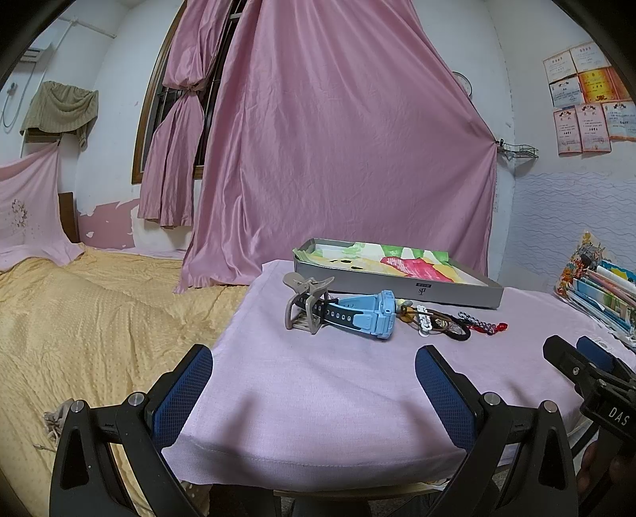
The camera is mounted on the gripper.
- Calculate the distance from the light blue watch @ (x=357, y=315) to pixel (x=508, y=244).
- Estimated: 1.580 m.
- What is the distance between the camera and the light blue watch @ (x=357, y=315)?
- About 0.226 m.
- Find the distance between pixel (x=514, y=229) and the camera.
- I'd say 1.143 m.
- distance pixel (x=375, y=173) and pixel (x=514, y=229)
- roughly 0.994 m
